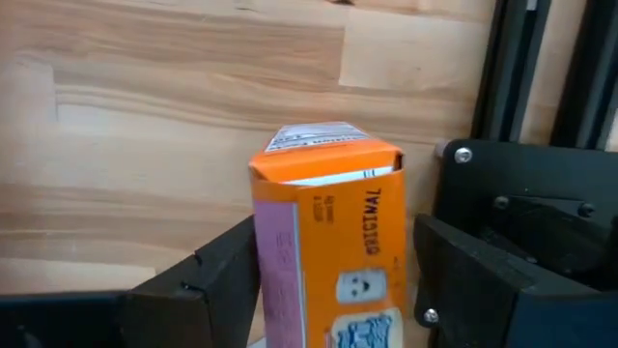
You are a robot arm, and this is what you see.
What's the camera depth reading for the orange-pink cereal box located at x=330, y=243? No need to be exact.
Roughly 0.08 m.
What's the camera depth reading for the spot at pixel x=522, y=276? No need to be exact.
Roughly 0.06 m.
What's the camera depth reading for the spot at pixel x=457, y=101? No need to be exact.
Roughly 0.20 m.
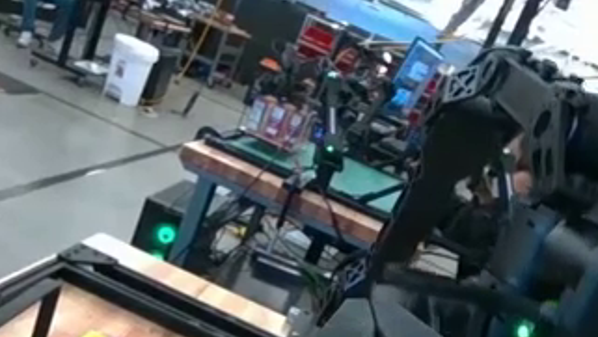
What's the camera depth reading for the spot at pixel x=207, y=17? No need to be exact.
Roughly 5.64 m.
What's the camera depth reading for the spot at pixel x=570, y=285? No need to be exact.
Roughly 0.30 m.
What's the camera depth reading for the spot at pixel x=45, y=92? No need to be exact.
Roughly 5.32 m.
